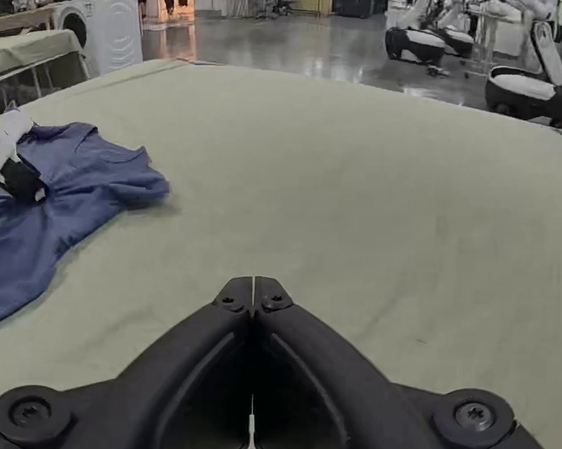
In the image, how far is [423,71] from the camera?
3.023 m

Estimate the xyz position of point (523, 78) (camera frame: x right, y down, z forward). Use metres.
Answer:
(1.775, -0.908, 1.745)

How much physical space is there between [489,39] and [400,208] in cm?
387.5

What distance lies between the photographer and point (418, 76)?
9.393ft

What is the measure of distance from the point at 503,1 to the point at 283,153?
102.50 inches

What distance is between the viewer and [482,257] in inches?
14.56

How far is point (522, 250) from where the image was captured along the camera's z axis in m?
0.376

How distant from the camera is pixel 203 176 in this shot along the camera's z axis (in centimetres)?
48.2

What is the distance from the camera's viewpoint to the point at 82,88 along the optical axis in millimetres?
813

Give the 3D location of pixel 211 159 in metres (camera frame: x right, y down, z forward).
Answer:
(-0.116, -0.106, 0.524)

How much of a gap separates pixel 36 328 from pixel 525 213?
663mm

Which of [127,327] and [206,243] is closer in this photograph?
[127,327]

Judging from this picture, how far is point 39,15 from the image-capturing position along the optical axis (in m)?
1.849

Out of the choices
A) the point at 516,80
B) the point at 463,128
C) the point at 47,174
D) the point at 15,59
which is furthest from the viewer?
the point at 516,80

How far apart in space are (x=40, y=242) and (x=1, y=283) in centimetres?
7.7

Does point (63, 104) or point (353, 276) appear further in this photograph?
point (63, 104)

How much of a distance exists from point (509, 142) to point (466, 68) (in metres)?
3.503

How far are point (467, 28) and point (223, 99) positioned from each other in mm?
4768

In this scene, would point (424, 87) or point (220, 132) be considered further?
point (424, 87)

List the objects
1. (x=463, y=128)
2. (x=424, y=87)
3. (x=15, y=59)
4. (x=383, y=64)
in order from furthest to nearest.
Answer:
1. (x=383, y=64)
2. (x=424, y=87)
3. (x=15, y=59)
4. (x=463, y=128)

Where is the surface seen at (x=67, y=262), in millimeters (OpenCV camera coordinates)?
(-244, 57, 327)

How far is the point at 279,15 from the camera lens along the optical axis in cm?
574.0

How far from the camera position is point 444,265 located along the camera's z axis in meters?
0.362
